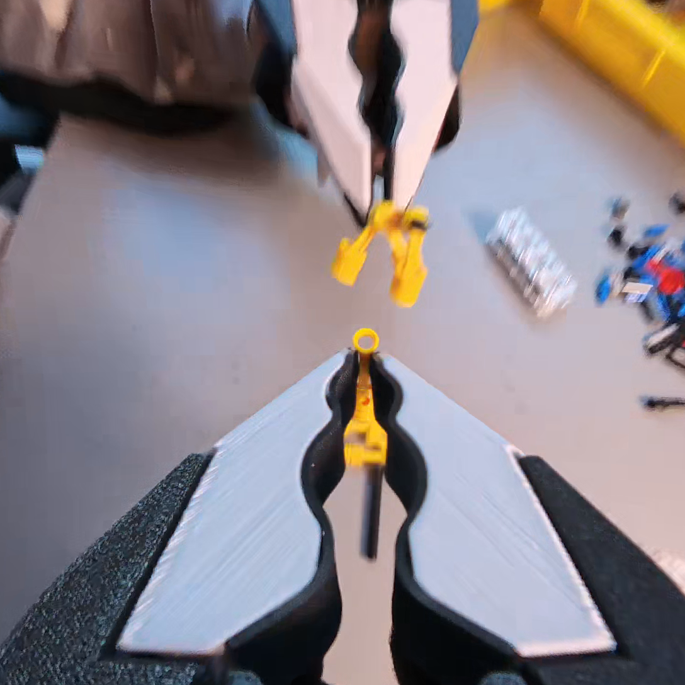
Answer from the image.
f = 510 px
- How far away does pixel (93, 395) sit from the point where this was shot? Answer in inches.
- It's 11 inches away.
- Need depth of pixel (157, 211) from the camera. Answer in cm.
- The depth is 35 centimeters.
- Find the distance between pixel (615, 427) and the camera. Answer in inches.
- It's 11 inches away.
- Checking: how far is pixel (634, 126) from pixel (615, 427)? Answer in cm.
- Somewhere around 26 centimeters.
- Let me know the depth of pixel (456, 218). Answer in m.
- Somewhere near 0.35 meters.
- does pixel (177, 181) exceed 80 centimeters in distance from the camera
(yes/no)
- No.
